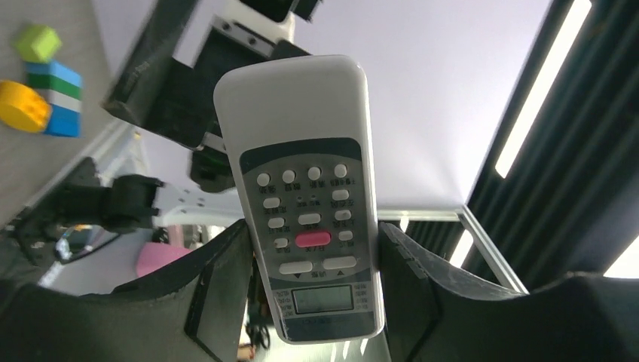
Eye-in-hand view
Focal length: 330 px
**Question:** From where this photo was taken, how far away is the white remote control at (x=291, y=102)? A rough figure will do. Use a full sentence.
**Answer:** Seen from the camera, the white remote control at (x=291, y=102) lies at a depth of 0.11 meters.

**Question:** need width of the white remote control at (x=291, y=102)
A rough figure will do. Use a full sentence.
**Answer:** From the image, the width of the white remote control at (x=291, y=102) is estimated at 0.05 meters.

